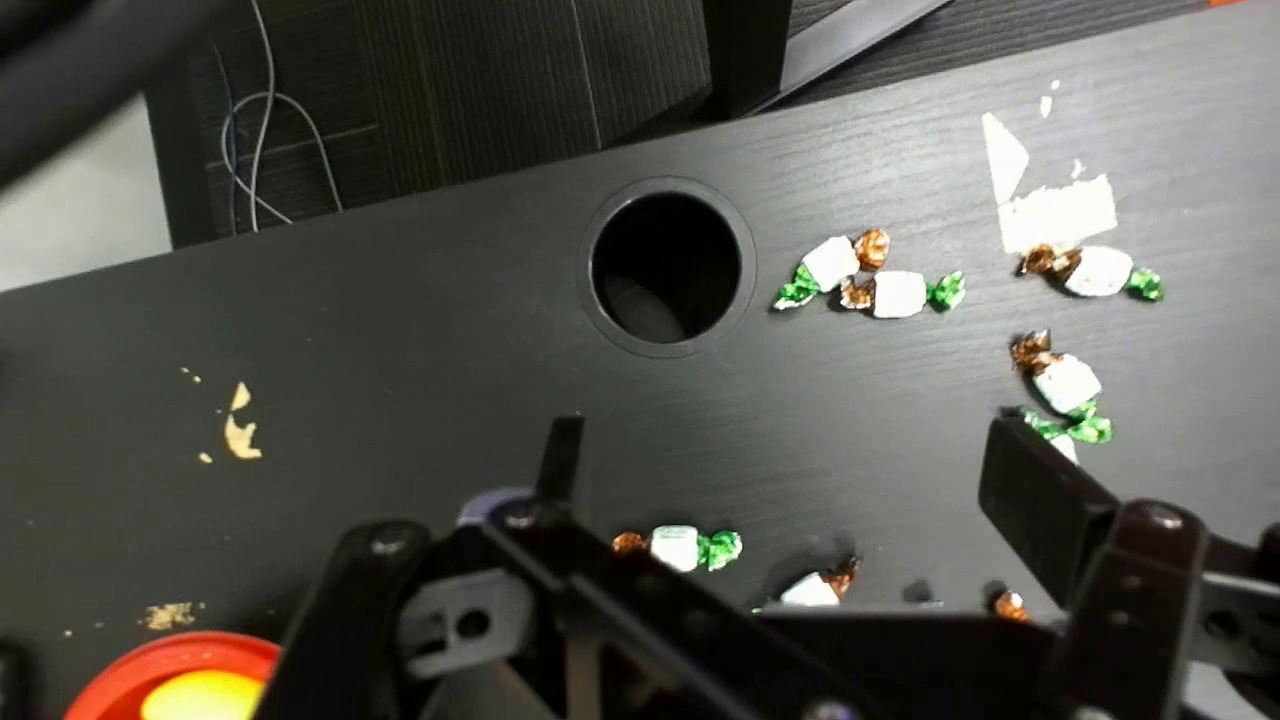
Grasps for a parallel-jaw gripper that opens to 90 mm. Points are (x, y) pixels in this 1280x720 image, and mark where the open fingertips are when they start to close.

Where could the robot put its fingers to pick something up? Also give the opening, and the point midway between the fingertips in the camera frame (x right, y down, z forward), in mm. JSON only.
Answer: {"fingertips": [[673, 584], [715, 499]], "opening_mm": 47, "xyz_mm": [24, 89, 360]}

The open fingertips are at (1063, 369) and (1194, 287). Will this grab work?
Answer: No

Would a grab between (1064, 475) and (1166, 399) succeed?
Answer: No

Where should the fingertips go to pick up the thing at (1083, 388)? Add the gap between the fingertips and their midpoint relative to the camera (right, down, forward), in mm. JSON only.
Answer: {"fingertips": [[1016, 402], [1096, 344]], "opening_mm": 44, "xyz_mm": [191, 6, 341]}

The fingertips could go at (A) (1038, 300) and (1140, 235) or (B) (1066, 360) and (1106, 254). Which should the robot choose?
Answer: A

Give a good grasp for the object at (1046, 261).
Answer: [[1081, 316], [1086, 225]]

